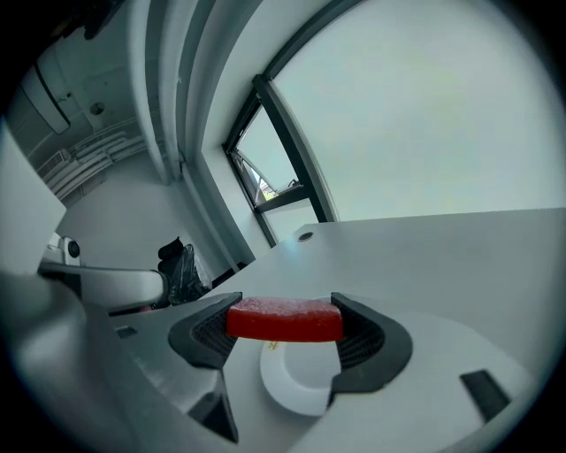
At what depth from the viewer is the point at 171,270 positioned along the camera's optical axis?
43.91 inches

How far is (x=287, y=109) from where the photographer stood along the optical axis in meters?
0.680

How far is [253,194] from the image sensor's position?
4.954ft

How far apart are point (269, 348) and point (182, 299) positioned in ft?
4.497

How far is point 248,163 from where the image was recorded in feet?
4.727

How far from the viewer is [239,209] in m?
1.445

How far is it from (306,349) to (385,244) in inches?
9.78

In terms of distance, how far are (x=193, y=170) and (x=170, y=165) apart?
36.1 centimetres

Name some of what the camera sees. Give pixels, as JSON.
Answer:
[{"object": "small white plate", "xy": [296, 389]}]

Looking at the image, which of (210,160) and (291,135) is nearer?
(291,135)

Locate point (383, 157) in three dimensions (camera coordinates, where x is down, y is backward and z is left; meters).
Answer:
(-0.320, -0.495, -0.462)

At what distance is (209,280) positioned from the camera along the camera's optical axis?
3.985ft

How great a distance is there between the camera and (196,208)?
2012 mm

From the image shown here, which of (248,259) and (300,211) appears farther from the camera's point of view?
(248,259)

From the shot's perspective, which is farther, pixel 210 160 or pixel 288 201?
pixel 210 160

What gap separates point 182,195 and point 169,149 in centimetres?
98.5

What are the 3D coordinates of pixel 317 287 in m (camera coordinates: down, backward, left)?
(0.113, -0.234, -0.062)

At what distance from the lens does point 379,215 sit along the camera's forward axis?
2.094ft
